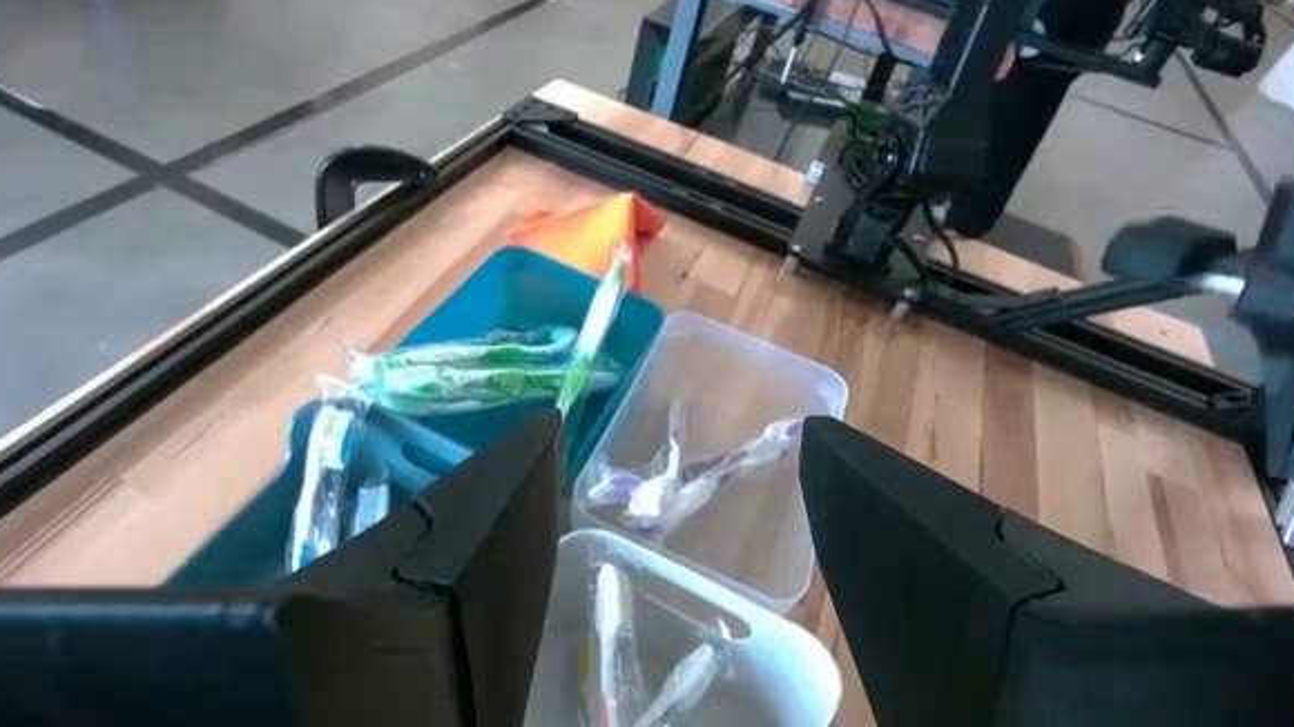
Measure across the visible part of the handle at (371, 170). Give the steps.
Actual size ≈ 8.9 cm
Opposite edges: (315, 195), (411, 154)
Apparent size = √((411 - 315)² + (195 - 154)²) = 104 px
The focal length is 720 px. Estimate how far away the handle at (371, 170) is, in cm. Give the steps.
Distance = focal length × actual size / apparent size = 720 × 8.9 / 104 = 61.6 cm
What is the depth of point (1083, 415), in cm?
60.3
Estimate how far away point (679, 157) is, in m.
0.80
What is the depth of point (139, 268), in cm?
170.3
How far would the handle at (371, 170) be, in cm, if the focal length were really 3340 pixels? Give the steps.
Distance = focal length × actual size / apparent size = 3340 × 8.9 / 104 = 285.8 cm
